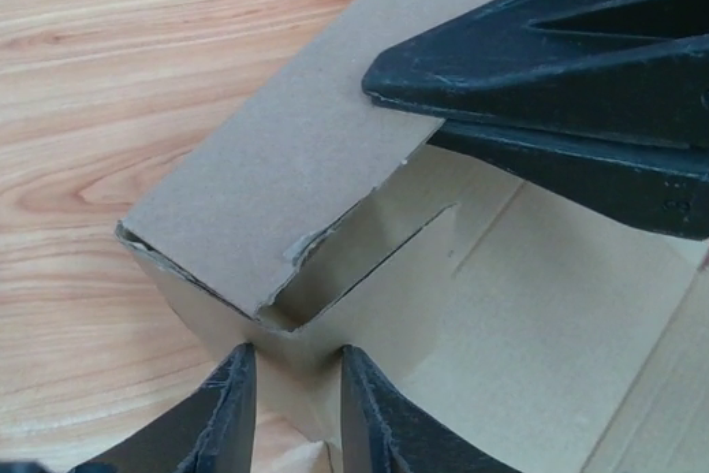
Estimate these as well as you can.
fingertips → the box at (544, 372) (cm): 14.2
